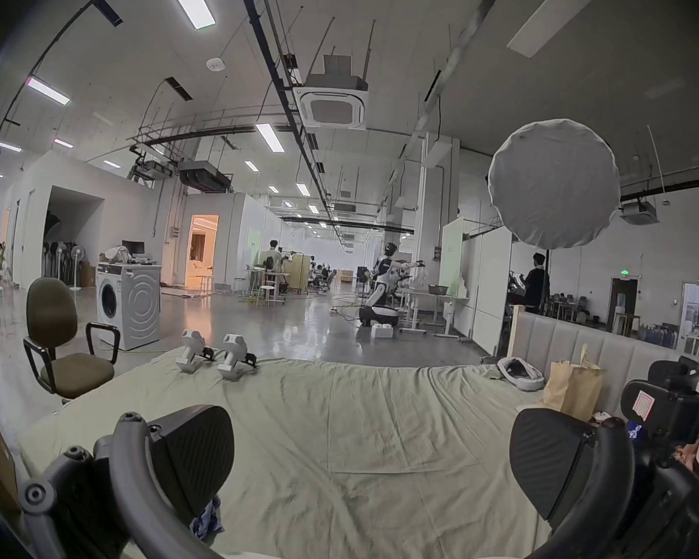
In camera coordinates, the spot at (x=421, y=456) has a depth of 21.2 in.
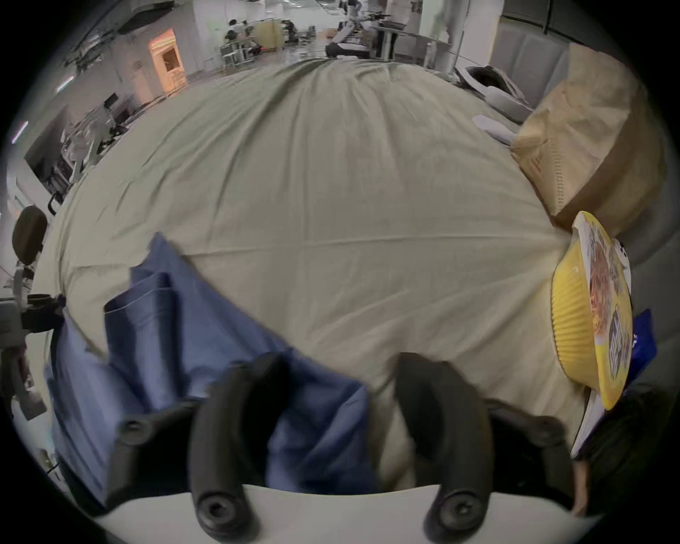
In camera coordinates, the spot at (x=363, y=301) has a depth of 4.5 in.
